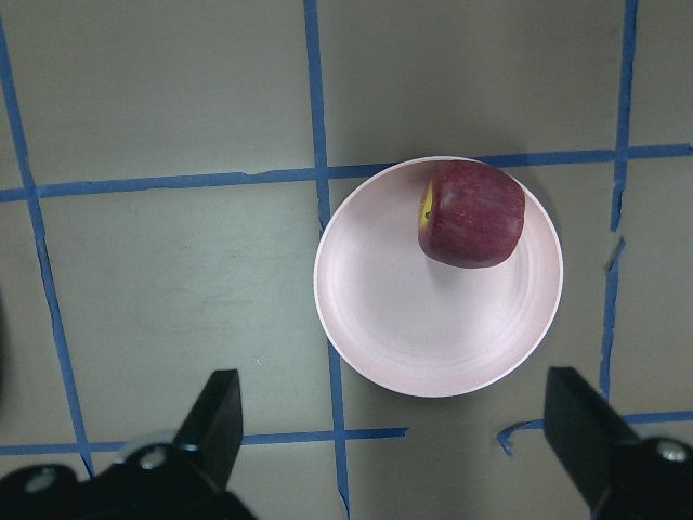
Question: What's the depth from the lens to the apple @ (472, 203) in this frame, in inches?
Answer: 13.3 in

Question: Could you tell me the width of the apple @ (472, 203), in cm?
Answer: 7.2 cm

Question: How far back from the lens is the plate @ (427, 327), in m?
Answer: 0.436 m

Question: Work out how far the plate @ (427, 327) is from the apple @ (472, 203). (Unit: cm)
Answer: 13.9 cm

